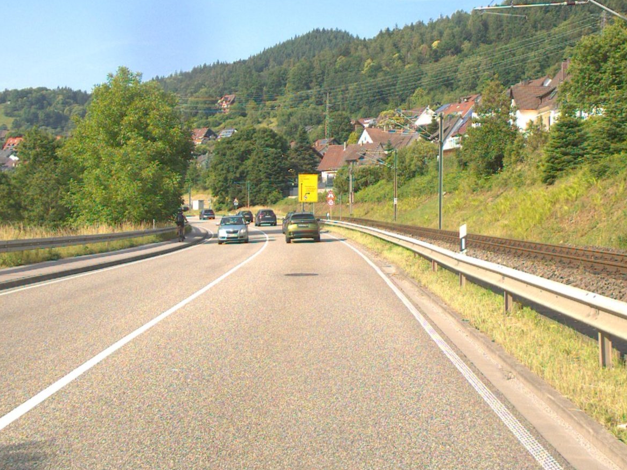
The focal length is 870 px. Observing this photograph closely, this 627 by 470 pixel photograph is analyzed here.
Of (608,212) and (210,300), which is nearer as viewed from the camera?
(210,300)

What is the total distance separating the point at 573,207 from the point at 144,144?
98.5 ft

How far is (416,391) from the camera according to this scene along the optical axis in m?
7.30

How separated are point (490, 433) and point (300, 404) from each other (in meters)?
1.54

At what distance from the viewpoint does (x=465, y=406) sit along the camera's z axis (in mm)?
6843

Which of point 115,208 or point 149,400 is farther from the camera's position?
point 115,208

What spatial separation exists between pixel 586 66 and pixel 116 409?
69954mm

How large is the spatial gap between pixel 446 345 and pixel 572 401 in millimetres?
3250

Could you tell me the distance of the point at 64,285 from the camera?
18.5 meters

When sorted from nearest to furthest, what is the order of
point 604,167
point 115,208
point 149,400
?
point 149,400, point 604,167, point 115,208

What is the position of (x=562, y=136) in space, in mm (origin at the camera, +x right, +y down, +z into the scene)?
(14578, -5484, 50669)

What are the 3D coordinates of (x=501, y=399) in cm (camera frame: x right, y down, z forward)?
(153, 128, 712)

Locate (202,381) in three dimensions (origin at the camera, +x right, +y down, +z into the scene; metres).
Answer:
(-0.99, 1.23, 7.74)

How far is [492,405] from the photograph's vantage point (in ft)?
22.5

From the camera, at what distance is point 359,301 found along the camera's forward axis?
14.6m

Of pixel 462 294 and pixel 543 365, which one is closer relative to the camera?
pixel 543 365

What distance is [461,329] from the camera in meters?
11.6

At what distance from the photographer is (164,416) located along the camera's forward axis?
6.44 metres

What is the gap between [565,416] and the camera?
6.64m

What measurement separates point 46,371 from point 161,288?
9.29 metres

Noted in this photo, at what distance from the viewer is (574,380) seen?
7.28m

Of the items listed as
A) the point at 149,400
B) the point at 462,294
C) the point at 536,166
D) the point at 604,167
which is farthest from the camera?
the point at 536,166

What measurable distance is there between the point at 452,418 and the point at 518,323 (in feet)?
14.6
